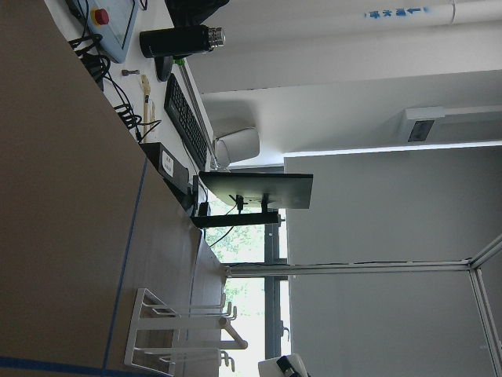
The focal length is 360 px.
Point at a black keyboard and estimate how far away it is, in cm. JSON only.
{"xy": [178, 110], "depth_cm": 122.2}
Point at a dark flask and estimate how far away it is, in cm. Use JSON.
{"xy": [199, 38], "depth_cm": 96.9}
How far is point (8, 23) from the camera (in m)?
0.398
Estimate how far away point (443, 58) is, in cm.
219.6
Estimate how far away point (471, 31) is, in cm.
223.5
